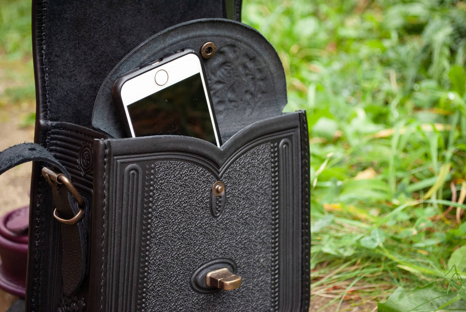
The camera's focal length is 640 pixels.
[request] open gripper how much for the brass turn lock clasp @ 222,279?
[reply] roughly 1.4 cm
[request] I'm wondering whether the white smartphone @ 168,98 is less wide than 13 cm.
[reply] yes
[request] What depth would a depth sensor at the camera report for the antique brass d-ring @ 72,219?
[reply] Close to 41.3 cm.
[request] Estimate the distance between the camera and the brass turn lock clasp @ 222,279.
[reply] The camera is 43.5 cm from the brass turn lock clasp @ 222,279.
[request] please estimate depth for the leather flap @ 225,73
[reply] It's roughly 45.6 cm from the lens.
